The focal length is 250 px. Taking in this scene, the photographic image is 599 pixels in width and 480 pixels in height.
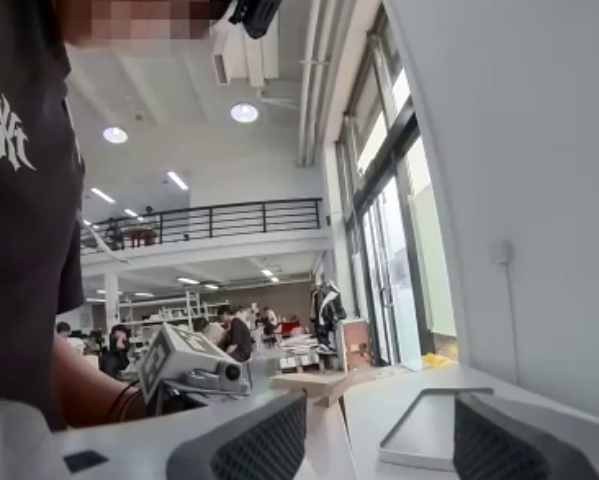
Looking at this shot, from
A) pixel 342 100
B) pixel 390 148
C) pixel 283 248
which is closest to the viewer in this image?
pixel 390 148

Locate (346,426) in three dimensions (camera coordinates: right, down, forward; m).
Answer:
(0.118, 0.600, 0.658)

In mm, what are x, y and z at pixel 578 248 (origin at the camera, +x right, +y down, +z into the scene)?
(780, -4, 418)

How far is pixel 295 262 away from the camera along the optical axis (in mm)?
5773

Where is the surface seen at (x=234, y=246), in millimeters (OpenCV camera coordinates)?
(-1372, 126, 5393)

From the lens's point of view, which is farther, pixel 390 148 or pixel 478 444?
pixel 390 148

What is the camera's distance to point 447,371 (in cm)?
92.6

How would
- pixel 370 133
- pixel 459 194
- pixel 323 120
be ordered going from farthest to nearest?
pixel 323 120
pixel 370 133
pixel 459 194

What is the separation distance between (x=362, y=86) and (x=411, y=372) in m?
4.21

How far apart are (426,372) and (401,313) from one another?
1.57 m

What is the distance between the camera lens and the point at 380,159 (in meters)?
2.60

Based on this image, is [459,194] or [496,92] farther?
[459,194]

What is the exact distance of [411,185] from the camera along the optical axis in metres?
2.27

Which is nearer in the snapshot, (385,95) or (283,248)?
(385,95)

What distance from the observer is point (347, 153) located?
4513mm

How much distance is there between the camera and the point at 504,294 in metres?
0.73

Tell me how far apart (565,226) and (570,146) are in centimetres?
25.2

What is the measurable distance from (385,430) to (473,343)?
2.275ft

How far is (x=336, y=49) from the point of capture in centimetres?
327.1

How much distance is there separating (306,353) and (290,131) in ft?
15.57

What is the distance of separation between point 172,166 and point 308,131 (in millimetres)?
3045

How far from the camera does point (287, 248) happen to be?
5.33m

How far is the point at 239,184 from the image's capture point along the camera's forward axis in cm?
562.0
